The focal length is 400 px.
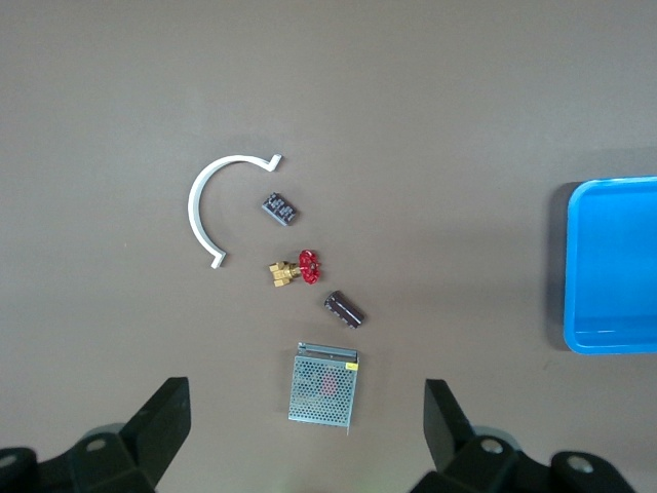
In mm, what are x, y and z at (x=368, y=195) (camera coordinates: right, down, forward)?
(55, -84, 609)

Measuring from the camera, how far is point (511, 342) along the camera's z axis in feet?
2.08

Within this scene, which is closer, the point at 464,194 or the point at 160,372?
the point at 464,194

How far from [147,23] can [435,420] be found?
2.212ft

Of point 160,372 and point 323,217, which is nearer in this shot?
point 323,217

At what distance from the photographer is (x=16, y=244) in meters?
0.65

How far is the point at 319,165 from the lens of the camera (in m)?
0.61

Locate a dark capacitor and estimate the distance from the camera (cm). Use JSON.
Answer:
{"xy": [345, 309], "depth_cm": 61.5}

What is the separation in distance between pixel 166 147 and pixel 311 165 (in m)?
0.23

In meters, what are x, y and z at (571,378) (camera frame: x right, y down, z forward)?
(0.388, 0.207, 0.640)

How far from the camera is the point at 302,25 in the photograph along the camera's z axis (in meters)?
0.58

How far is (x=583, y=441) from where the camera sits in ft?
2.15

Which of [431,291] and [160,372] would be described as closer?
[431,291]

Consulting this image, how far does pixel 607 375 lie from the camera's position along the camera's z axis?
0.64m

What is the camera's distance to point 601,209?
1.946 ft

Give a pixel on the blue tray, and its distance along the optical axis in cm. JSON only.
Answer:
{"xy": [616, 194], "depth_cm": 58.8}

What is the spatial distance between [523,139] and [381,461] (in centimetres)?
56.9

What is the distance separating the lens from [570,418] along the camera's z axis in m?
0.65

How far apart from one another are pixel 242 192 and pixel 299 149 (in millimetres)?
110
